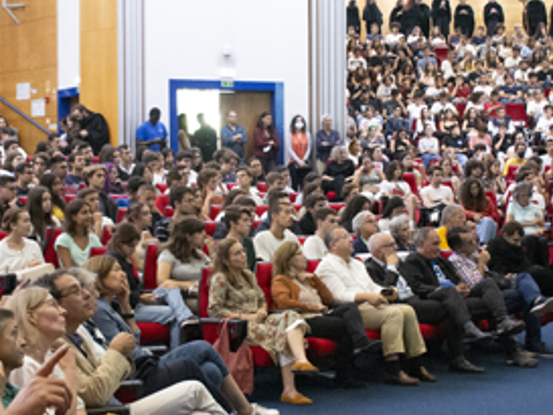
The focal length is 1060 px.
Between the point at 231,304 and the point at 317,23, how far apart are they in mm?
8023

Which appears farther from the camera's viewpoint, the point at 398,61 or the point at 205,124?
the point at 398,61

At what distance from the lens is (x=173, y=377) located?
397 centimetres

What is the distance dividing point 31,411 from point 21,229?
397 centimetres

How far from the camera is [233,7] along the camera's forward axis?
12.5m

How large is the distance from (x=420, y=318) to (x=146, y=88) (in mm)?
7002

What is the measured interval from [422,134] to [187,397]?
1119cm

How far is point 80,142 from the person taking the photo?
1110 centimetres

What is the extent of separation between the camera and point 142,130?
39.4ft

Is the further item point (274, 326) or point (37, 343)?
point (274, 326)

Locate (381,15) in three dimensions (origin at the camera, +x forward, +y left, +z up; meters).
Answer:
(20.05, -1.99, 3.63)

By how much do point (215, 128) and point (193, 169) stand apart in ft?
6.86

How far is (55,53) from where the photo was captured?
1464cm

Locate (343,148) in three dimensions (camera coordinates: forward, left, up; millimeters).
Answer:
(11537, -730, 638)

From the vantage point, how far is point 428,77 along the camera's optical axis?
55.3 ft

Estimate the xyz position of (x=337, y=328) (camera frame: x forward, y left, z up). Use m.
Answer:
(5.57, -0.32, -0.64)

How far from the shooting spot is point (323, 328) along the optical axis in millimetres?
5567

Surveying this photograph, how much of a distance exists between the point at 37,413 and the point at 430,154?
12.0m

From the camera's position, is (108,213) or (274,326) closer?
(274,326)

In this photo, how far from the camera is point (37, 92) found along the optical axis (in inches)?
589

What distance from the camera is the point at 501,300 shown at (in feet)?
20.9

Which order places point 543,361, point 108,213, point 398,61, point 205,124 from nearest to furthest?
point 543,361 → point 108,213 → point 205,124 → point 398,61

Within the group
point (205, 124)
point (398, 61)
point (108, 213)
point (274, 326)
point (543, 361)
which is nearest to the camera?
point (274, 326)
